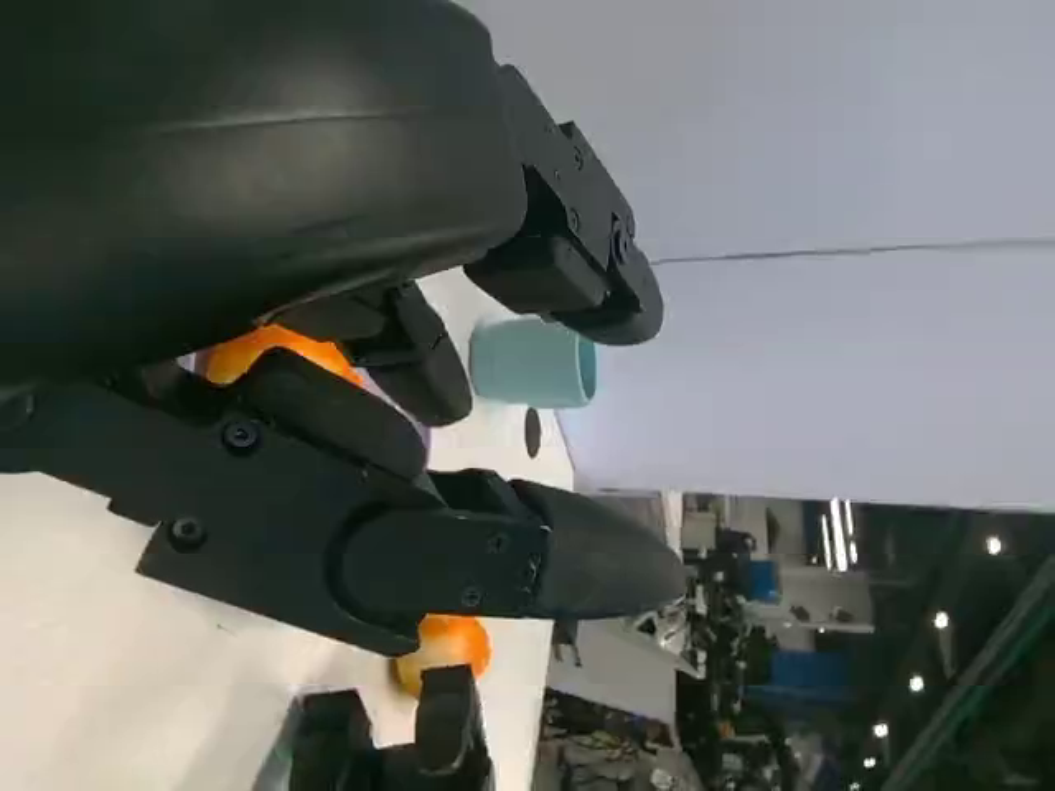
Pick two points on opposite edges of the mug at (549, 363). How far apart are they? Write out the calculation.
Real size ≈ 11.4 cm
Opposite edges: (471, 357), (597, 367)
Apparent size = √((597 − 471)² + (367 − 357)²) = 126 px
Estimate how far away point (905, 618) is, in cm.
409.6
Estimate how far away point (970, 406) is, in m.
0.628
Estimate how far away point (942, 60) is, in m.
0.419
